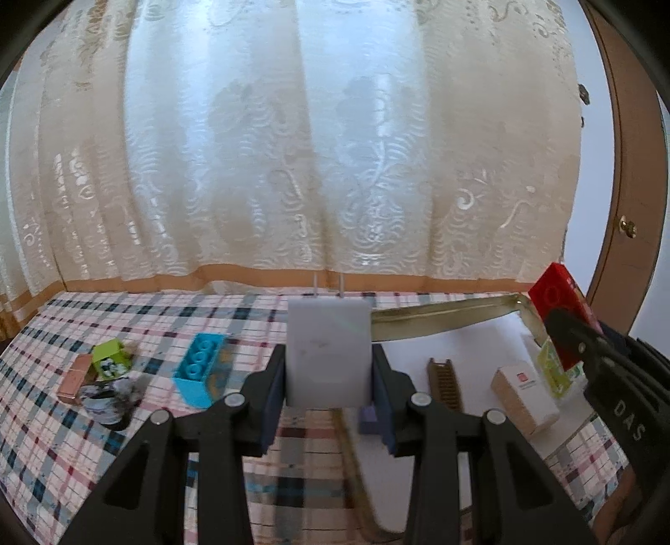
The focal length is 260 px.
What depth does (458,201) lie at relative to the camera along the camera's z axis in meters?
0.31

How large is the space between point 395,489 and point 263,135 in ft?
1.18

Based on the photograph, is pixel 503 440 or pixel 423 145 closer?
pixel 503 440

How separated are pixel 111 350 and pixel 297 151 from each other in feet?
1.02

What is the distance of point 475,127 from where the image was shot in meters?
0.25

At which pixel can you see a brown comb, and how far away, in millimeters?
(444,384), 202 millimeters

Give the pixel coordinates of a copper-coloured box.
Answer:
(76,380)

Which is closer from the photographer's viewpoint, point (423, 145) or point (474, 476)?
point (474, 476)

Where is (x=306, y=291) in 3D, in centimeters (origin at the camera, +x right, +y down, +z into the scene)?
(-3.1, 0.7, 37.2)

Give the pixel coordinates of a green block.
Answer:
(110, 356)

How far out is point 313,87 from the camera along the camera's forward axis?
0.23 m

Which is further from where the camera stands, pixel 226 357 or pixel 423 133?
pixel 423 133

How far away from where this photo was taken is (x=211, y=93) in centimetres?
24.5

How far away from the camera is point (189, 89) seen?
0.24 meters

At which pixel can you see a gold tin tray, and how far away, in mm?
(444, 321), 277 mm

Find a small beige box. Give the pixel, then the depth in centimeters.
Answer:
(526,398), 16.0 centimeters

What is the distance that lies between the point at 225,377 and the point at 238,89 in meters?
0.33

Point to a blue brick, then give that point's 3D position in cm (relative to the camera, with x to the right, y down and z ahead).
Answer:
[199, 369], at (-10.8, 6.9, 18.8)

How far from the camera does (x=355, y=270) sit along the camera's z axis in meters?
0.36

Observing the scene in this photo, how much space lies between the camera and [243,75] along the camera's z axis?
0.22 meters

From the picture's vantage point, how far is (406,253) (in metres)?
0.34

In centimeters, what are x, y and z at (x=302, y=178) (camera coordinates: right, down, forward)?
(-3.0, -12.8, 28.5)

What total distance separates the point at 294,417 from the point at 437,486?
177mm
